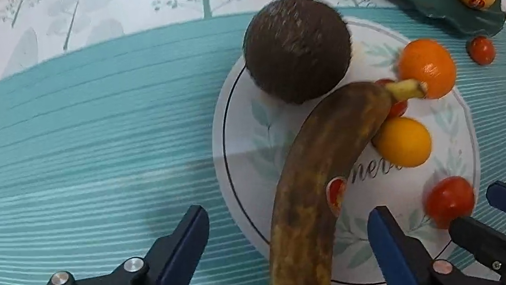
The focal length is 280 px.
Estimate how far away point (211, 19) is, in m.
0.19
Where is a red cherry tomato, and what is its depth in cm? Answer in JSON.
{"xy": [482, 49], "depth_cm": 20.4}
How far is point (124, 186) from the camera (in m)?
0.14
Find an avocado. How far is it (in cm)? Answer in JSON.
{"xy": [297, 41], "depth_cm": 12.7}
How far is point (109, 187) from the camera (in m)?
0.14
